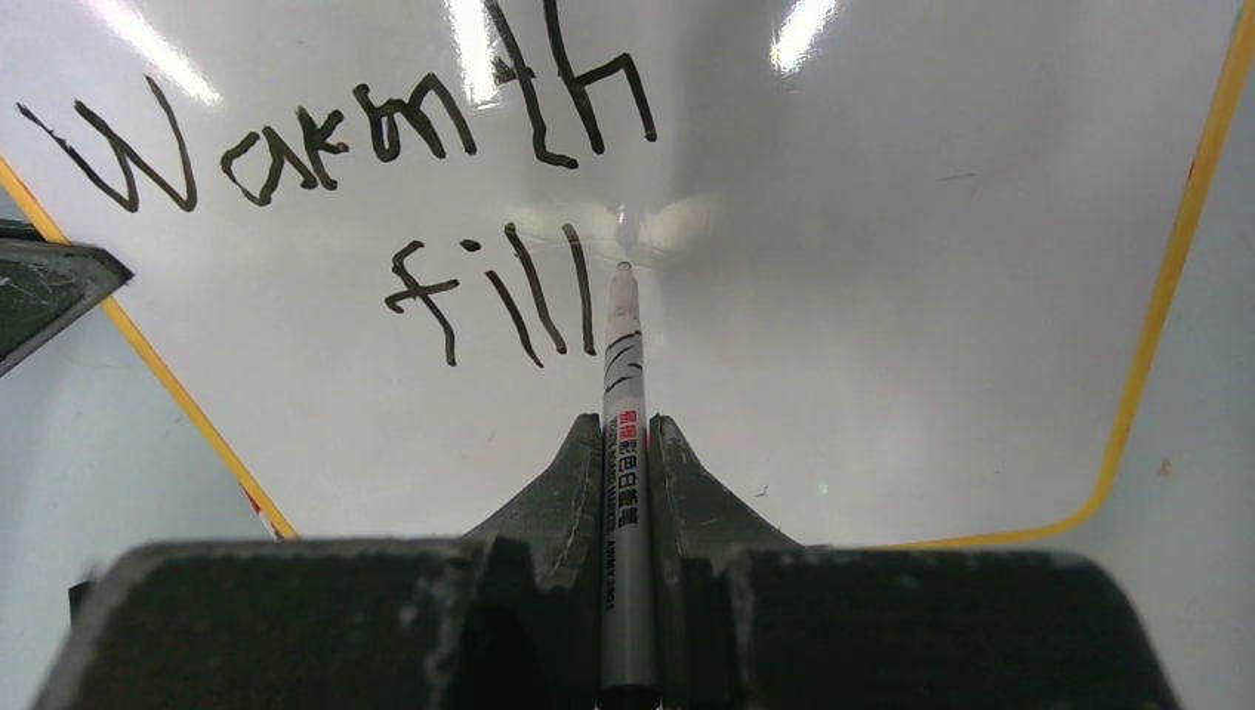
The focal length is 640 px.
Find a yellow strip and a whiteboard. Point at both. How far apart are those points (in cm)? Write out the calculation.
Yellow strip: pixel (58, 237), depth ~ 20.7 cm
Whiteboard: pixel (878, 178), depth ~ 18.8 cm
Offset across the image ~ 26.2 cm
Depth offset = 20.7 - 18.8 = 1.9 cm
Total distance = sqrt(offset across the image**2 + depth offset**2) = sqrt(26.2**2 + 1.9**2) = 26.3 cm
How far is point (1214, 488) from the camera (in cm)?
28.6
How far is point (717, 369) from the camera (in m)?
0.229
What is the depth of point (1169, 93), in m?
0.172
